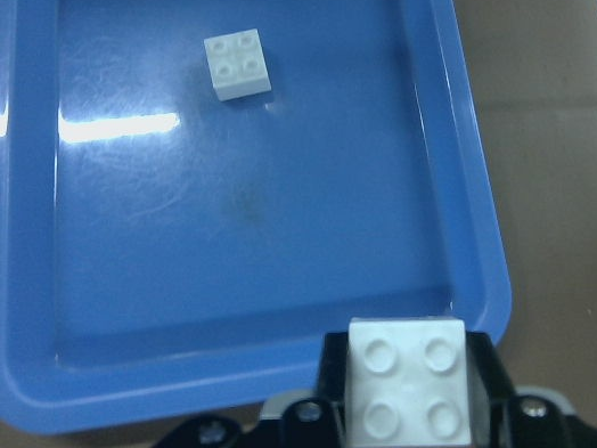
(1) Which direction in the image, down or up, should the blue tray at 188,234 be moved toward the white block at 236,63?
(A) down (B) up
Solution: (B) up
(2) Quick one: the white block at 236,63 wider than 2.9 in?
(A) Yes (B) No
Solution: (B) No
